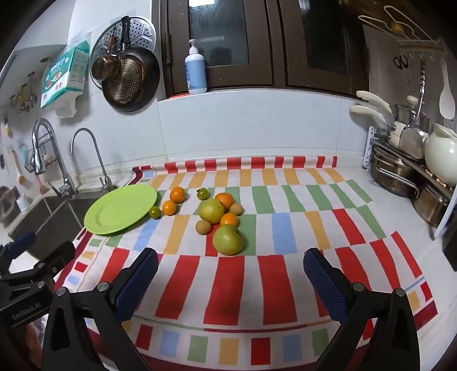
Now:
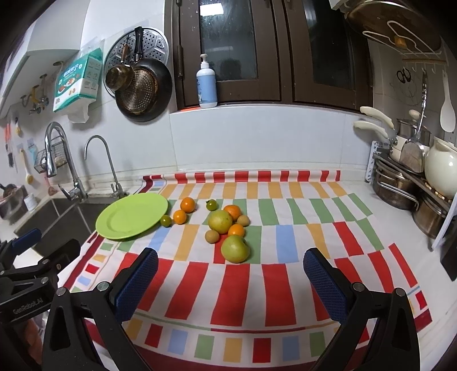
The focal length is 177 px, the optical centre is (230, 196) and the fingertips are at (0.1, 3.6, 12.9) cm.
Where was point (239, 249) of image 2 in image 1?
[232, 240]
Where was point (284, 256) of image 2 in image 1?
[282, 247]
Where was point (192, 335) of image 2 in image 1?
[184, 336]
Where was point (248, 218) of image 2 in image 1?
[242, 207]
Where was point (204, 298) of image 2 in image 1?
[196, 295]
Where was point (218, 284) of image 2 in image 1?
[210, 279]
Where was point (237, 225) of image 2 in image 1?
[230, 214]
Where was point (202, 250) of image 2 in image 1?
[193, 243]
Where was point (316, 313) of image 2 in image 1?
[318, 308]
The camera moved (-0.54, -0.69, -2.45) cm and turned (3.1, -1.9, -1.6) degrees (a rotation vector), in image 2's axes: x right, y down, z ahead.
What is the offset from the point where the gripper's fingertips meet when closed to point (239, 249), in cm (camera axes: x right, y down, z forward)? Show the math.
Same point in image 1: (232, 240)
Lens distortion: small
With the camera's turn undone = (232, 240) rotated by (-3.1, 1.9, 1.6) degrees = (237, 250)
Shift in x = 237 − 239 = -2 px, too small to triangulate
Depth ≈ 27.8 cm
Right of the camera ≈ 1.4 cm
Down from the camera ≈ 8.6 cm
From the fingertips = (right, down, depth) − fingertips = (1.4, 8.6, 27.8) − (0.1, 3.6, 12.9) = (1.3, 5.0, 14.9) cm
Between the fingers? no
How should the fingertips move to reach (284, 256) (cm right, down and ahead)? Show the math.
Same point in image 1: (282, 247)
Lens distortion: small
With the camera's turn undone = (282, 247) rotated by (-3.1, 1.9, 1.6) degrees = (288, 260)
Shift in x = 288 − 284 = 4 px, too small to triangulate
Depth ≈ 30.0 cm
Right of the camera ≈ 9.9 cm
Down from the camera ≈ 11.1 cm
From the fingertips = (right, down, depth) − fingertips = (9.9, 11.1, 30.0) − (0.1, 3.6, 12.9) = (9.8, 7.5, 17.1) cm
Between the fingers? no
